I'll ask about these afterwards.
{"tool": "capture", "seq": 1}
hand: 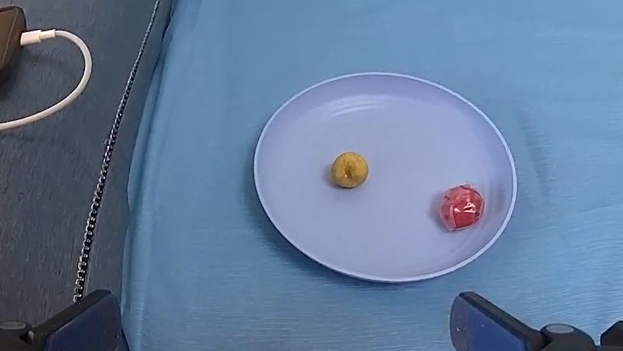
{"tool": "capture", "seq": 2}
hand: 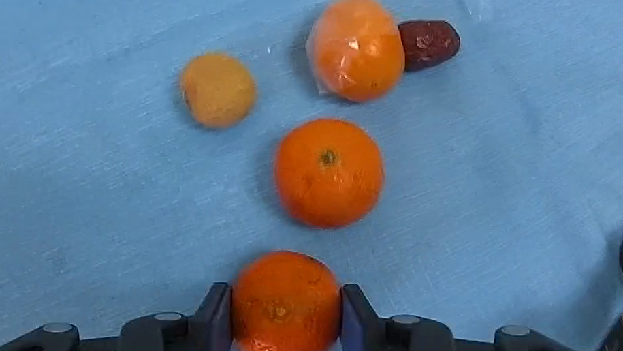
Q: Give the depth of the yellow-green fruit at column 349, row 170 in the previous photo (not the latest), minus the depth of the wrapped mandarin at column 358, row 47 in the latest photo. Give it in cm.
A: 20
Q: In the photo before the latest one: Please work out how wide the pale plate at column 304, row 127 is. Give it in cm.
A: 20
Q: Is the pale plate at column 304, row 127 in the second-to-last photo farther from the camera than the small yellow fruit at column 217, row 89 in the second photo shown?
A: yes
